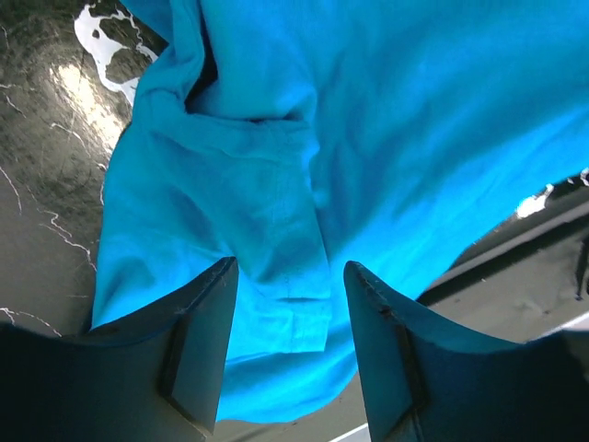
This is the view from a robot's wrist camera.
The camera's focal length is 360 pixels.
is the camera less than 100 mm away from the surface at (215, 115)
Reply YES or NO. NO
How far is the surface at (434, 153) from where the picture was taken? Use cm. I'd estimate 13.9 cm.
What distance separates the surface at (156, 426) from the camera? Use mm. Around 72 mm.
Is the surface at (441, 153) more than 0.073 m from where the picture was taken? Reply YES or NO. YES
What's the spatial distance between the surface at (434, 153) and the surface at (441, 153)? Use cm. approx 0.2 cm
